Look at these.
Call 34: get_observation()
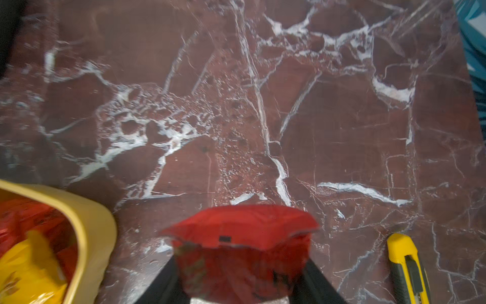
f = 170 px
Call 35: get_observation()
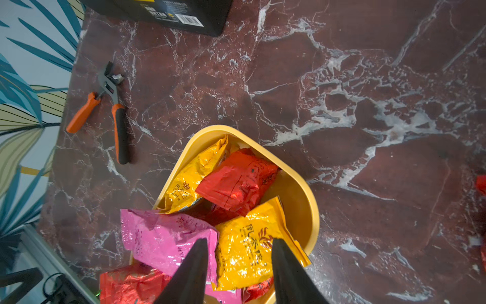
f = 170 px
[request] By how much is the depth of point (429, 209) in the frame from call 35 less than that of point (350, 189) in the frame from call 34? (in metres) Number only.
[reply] 0.065
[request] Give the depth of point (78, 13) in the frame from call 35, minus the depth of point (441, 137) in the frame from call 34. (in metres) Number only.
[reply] 0.204
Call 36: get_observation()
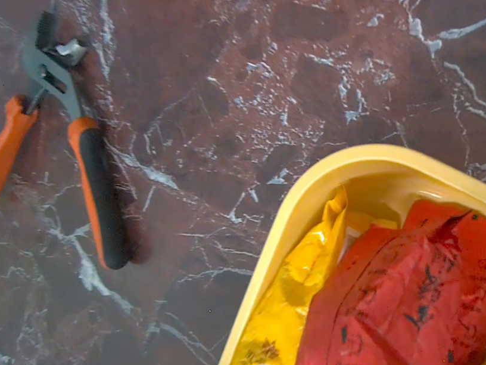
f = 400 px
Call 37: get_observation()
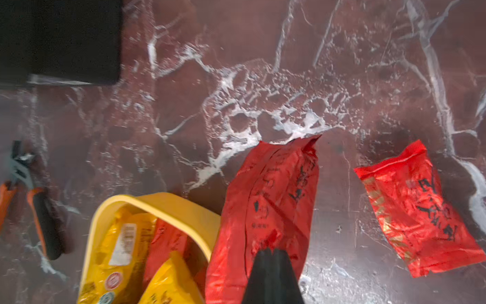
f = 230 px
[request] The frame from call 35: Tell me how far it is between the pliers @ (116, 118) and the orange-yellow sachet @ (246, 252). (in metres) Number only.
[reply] 0.331
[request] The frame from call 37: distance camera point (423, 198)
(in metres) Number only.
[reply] 0.158
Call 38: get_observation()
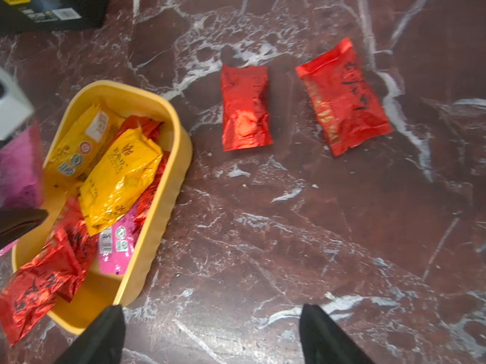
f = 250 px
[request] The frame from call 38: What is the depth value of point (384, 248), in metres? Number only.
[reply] 0.258
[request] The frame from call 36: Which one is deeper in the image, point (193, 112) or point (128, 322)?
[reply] point (128, 322)
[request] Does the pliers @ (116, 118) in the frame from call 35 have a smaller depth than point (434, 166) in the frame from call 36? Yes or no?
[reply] no
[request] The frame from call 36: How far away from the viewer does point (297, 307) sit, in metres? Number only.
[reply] 0.168
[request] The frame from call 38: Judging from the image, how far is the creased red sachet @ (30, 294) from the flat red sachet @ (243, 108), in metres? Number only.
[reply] 0.279
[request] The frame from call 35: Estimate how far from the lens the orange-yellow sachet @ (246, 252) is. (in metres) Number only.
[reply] 0.154
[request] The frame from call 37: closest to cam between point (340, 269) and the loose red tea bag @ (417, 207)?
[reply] loose red tea bag @ (417, 207)
